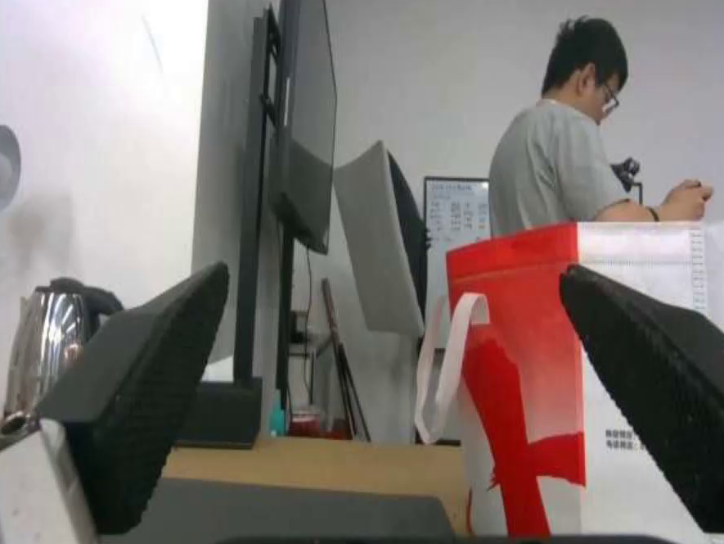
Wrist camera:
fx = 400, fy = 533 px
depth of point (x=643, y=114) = 3.140 meters
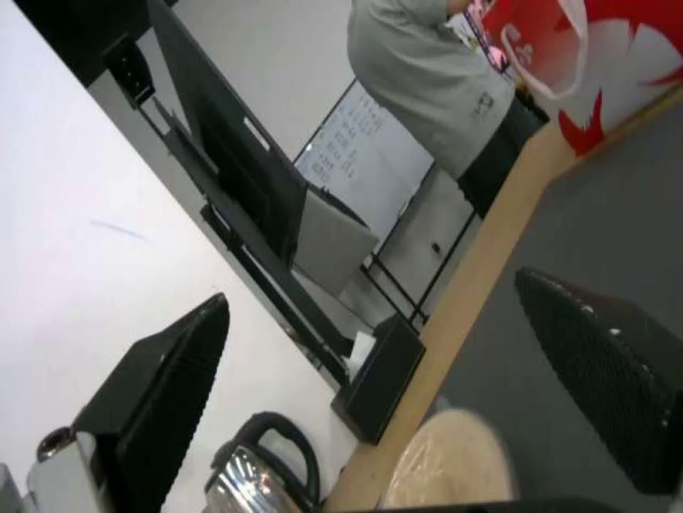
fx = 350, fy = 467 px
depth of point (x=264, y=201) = 0.949 meters
